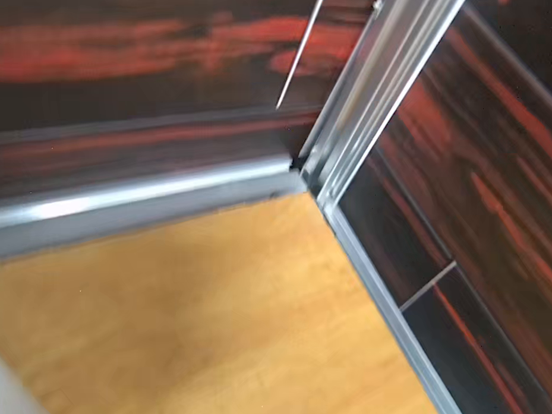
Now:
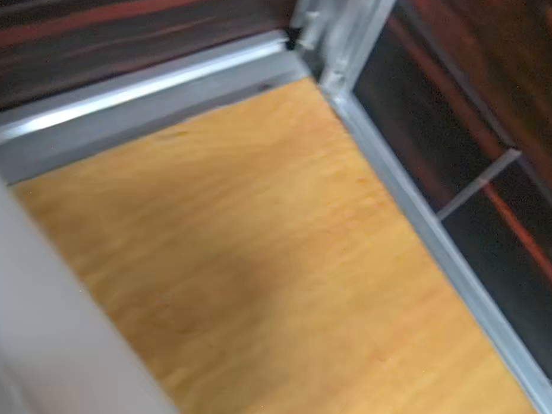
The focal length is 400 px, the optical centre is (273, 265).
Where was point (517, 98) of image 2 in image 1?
[453, 226]
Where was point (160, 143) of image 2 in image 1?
[195, 227]
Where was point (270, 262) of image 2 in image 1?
[269, 322]
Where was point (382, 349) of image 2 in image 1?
[349, 399]
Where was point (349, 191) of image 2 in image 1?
[331, 278]
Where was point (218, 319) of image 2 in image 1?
[228, 359]
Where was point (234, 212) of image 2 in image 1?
[245, 283]
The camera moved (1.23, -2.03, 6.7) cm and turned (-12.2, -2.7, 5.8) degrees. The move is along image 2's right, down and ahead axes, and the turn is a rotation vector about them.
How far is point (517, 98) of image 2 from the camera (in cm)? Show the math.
In image 1: (453, 226)
Lens distortion: small, but non-square pixels can throw off triangulation
Estimated depth ≈ 22.0 cm
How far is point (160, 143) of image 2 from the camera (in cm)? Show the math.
In image 1: (195, 227)
Lens distortion: small, but non-square pixels can throw off triangulation
Estimated depth ≈ 21.3 cm
